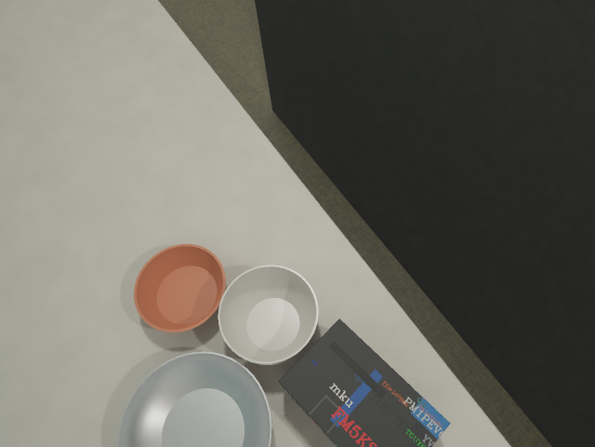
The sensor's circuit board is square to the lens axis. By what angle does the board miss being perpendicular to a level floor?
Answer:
62°.
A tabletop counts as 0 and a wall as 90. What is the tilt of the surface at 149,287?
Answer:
63°.
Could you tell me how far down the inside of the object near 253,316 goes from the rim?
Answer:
5.8 centimetres.
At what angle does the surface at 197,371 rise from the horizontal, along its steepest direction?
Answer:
38°.
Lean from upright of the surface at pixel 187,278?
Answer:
90°.
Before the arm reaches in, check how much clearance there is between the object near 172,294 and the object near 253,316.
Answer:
0.9 centimetres.
